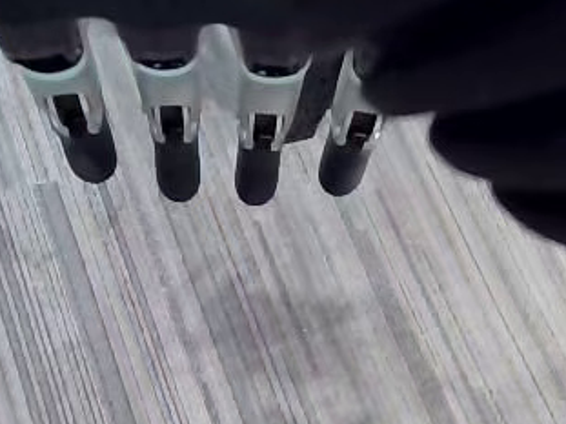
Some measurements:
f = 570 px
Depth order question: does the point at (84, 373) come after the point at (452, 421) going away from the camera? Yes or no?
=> no
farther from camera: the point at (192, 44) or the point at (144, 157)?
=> the point at (144, 157)
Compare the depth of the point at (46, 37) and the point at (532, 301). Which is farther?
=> the point at (532, 301)
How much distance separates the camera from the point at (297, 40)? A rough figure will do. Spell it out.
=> eight centimetres
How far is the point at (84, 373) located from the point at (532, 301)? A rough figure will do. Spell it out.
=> fifty-seven centimetres
